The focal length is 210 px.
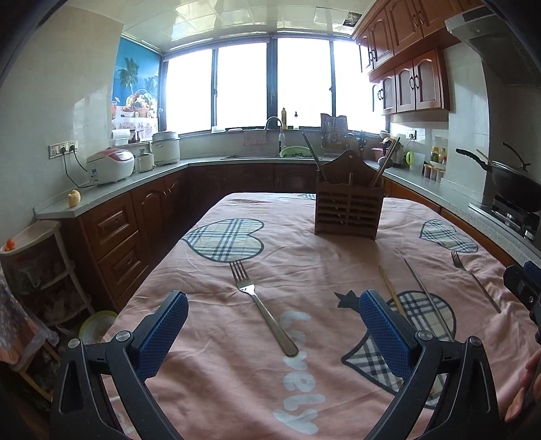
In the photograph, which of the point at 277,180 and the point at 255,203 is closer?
the point at 255,203

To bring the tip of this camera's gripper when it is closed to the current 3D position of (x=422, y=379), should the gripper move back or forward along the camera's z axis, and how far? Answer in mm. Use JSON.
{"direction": "back", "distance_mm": 92}

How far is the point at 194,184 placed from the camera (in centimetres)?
161.5

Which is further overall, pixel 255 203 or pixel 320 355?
pixel 255 203

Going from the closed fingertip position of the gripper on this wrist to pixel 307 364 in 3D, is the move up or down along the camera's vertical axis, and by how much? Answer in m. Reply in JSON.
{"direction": "down", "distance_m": 0.102}

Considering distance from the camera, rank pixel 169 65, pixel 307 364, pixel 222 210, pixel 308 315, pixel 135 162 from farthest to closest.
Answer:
pixel 169 65 > pixel 135 162 > pixel 222 210 > pixel 308 315 > pixel 307 364

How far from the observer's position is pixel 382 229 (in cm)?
47.8

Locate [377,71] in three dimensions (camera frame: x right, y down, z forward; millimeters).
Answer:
(949, -1446, 1306)

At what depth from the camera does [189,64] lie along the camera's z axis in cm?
173.2

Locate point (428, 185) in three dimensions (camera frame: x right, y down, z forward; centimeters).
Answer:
(80.0, -23.3, 83.8)

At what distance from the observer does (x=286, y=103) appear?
1.95 metres

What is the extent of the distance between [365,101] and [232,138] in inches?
60.80

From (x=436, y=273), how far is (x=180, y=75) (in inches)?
109.99

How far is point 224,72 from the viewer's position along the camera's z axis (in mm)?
1809

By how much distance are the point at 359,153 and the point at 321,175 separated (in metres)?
1.69

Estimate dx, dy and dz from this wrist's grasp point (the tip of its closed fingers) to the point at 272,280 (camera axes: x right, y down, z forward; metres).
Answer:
(0.000, 0.039, 0.181)

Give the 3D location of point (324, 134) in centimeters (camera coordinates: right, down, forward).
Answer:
(48.5, -90.5, 177.6)

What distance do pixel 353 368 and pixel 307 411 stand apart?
0.222ft

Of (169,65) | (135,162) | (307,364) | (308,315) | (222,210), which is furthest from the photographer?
(169,65)

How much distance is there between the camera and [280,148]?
186.9 centimetres

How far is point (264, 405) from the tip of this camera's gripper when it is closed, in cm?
12.1

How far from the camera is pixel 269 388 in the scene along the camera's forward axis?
6.20 inches

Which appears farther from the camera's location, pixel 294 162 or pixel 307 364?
pixel 294 162

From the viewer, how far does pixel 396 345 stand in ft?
0.21

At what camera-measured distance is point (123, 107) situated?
130.8 cm

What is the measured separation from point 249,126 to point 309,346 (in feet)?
7.47

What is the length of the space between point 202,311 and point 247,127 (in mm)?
2188
